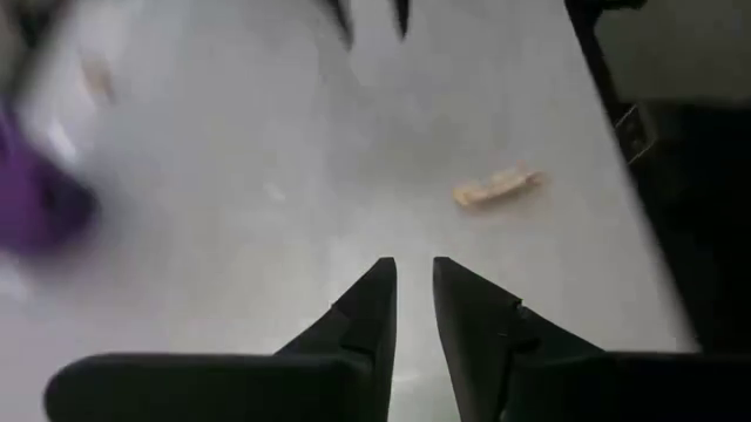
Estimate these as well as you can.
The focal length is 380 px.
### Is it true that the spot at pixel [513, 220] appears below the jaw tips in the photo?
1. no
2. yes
1. no

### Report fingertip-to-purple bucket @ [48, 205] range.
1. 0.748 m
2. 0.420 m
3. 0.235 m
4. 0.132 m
2. 0.420 m

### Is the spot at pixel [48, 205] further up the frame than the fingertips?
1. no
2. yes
2. yes

